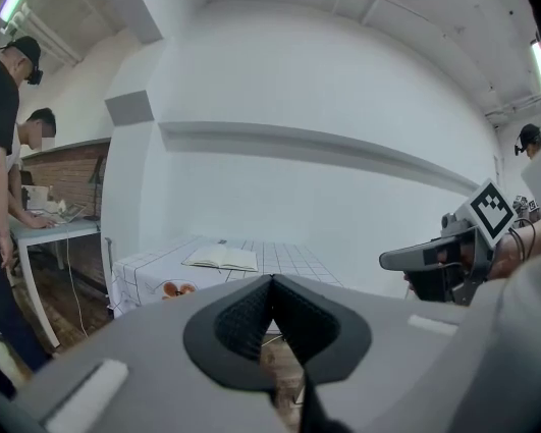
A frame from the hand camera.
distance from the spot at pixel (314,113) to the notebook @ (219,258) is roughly 38.2 inches
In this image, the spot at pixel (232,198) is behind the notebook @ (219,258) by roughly 14.9 inches.
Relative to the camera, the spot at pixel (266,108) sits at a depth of 31.5 inches.
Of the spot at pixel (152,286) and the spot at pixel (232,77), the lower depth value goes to the spot at pixel (152,286).
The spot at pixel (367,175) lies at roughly 40.5 inches from the camera.
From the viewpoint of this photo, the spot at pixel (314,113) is 32.2 inches away.
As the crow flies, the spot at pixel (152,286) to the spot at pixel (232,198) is 27.5 inches.
